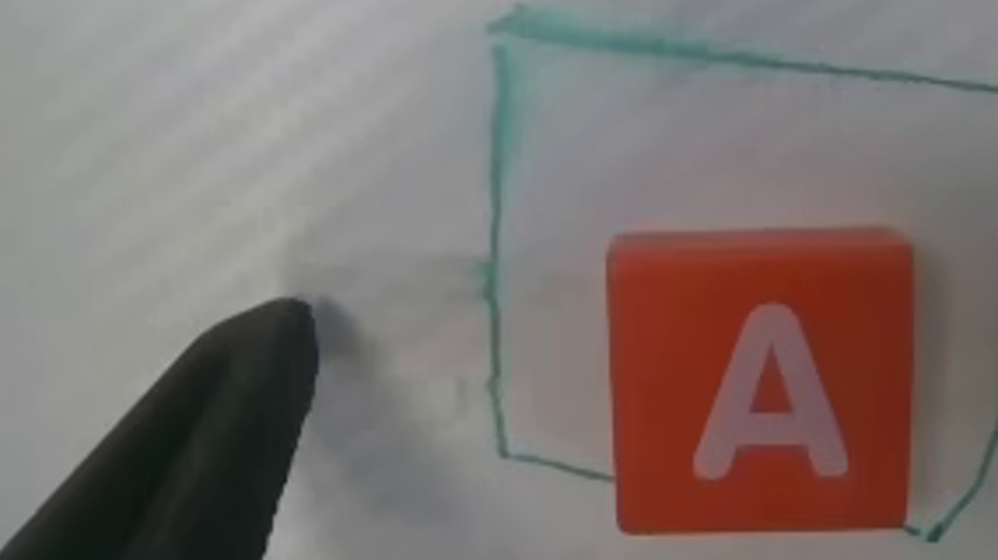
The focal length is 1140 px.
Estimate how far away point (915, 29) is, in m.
0.12
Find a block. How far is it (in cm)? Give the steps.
Location: (758, 316)
Edges: (758, 233), (765, 531)
Size in the image = √((765 - 758)² + (531 - 233)²) = 298 px
Real size ≈ 3.0 cm
Depth = focal length × real size / size in the image = 1140 × 3.0 / 298 = 11.5 cm
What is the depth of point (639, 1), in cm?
11.6
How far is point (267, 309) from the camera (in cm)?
11.8
